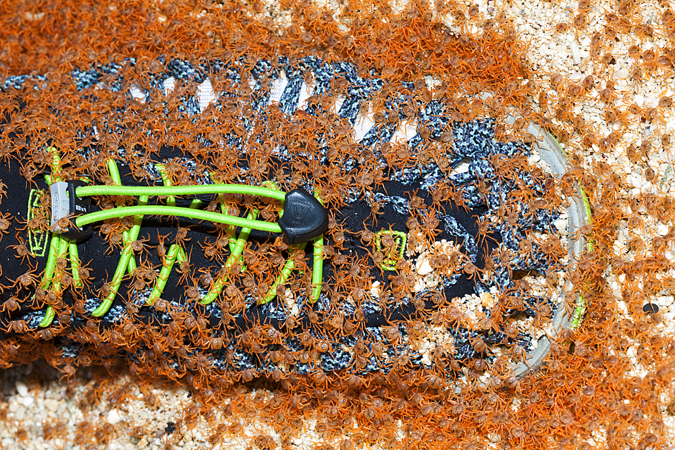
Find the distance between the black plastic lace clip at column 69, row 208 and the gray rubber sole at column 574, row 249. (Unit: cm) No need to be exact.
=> 20 cm
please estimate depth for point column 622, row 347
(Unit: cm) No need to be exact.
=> 33 cm
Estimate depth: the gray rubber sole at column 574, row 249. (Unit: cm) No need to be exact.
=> 33 cm
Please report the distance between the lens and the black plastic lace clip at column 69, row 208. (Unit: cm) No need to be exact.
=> 30 cm
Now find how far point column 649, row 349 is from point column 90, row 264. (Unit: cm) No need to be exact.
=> 22 cm
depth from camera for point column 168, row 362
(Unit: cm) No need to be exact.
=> 34 cm
